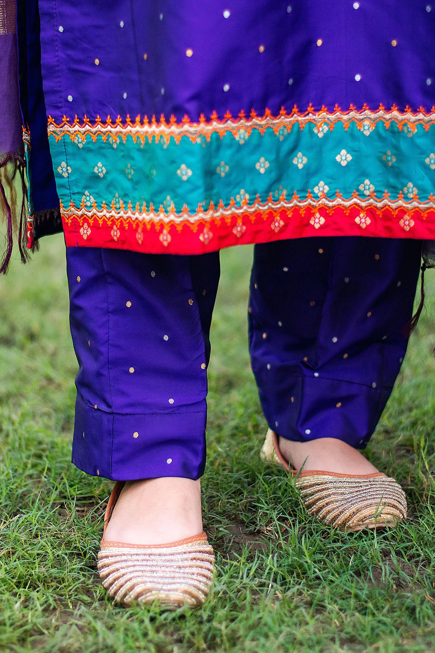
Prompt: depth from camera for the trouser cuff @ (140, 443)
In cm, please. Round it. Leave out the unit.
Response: 85

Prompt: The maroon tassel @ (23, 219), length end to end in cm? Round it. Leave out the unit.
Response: 9

